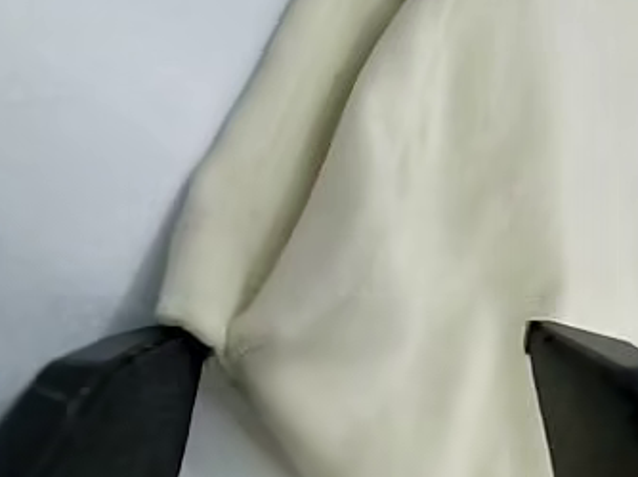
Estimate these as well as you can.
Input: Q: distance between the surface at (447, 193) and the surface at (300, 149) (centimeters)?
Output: 3.5 cm
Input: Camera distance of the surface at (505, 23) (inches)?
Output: 5.9 in
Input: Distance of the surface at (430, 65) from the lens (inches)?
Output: 5.1 in
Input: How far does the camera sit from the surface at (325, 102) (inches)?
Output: 4.7 in
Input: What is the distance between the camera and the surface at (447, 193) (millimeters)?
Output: 125 mm
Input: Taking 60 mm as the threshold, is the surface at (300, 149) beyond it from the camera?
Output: yes
